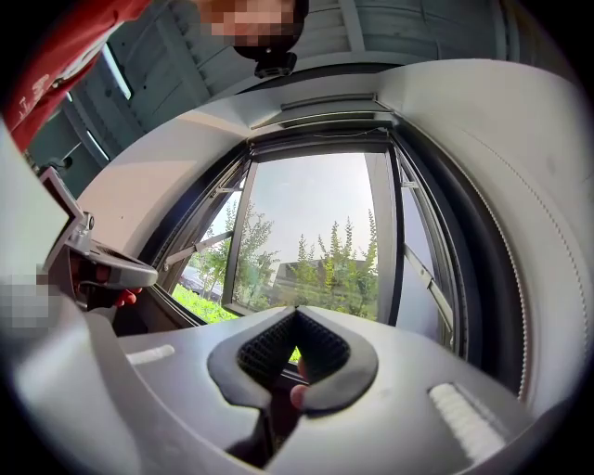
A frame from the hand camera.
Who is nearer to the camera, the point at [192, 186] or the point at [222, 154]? The point at [192, 186].
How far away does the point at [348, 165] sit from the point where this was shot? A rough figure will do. 0.55 m.
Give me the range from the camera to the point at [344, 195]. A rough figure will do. 0.54 m.
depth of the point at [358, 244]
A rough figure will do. 0.49 m.
